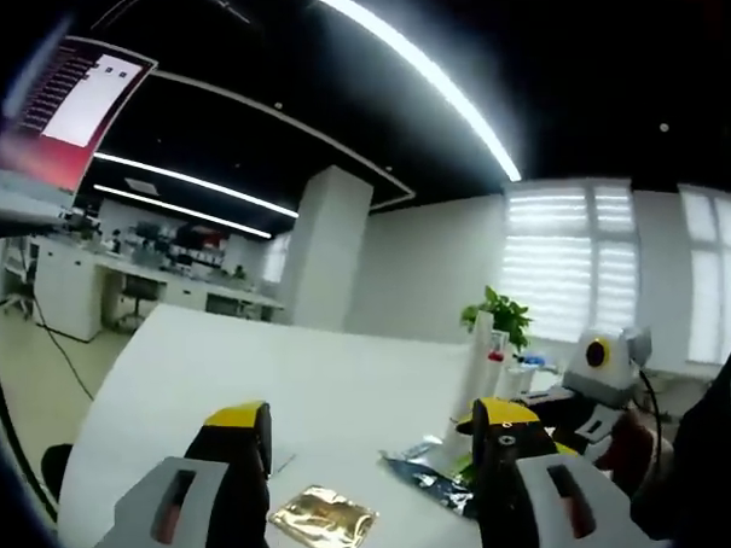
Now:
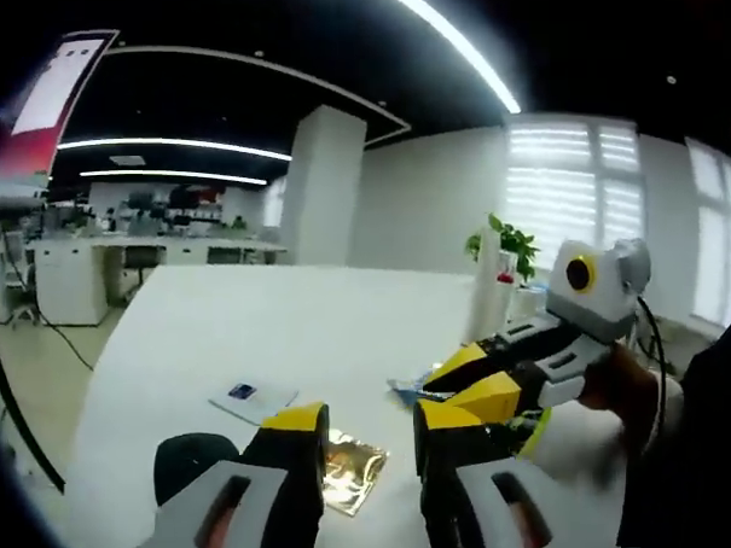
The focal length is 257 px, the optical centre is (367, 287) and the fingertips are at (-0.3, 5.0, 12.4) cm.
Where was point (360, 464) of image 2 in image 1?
[352, 521]
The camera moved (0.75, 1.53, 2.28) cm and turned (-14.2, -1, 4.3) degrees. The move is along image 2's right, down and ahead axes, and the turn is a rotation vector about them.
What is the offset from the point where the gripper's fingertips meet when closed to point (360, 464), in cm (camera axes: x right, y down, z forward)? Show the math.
Match in image 1: (352, 521)
Lens distortion: too large to triangulate
Depth by eye ~ 14.4 cm
Right of the camera ~ -0.4 cm
Down from the camera ~ 12.0 cm
Offset = (right, down, depth) - fingertips = (-0.4, 12.0, 14.4) - (-0.3, 5.0, 12.4) = (-0.1, 7.0, 2.0) cm
Would the fingertips close on that exact spot? no
